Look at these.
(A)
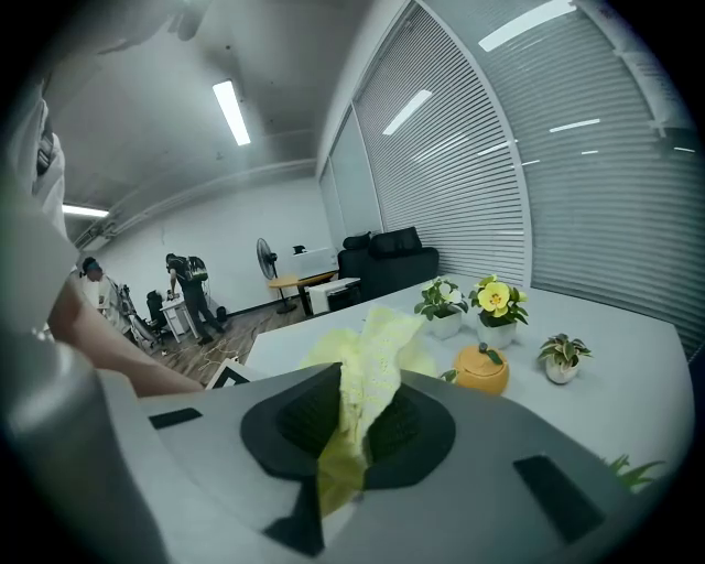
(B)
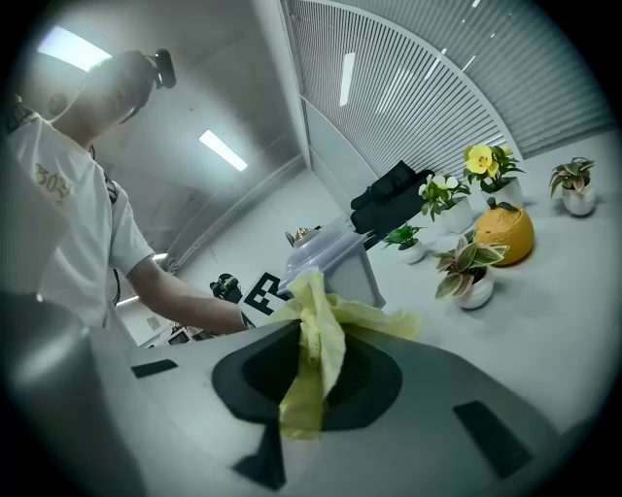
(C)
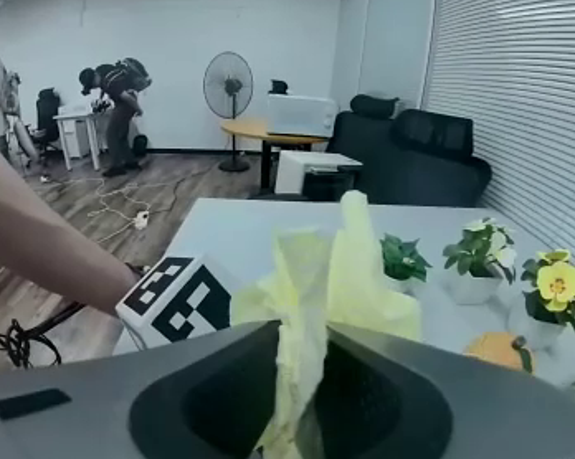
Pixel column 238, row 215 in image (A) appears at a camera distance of 289 centimetres.
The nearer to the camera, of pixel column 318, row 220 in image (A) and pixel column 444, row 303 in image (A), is pixel column 444, row 303 in image (A).
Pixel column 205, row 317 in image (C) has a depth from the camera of 16 centimetres.
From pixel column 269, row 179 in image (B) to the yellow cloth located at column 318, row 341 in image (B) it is 380 centimetres.
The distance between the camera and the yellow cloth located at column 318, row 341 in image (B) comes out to 9 centimetres.
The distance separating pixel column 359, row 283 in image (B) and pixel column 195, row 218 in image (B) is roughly 444 centimetres.
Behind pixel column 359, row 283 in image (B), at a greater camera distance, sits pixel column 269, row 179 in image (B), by 323 centimetres.
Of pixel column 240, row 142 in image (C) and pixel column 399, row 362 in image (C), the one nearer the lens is pixel column 399, row 362 in image (C).
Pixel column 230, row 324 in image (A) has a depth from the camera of 274 centimetres.
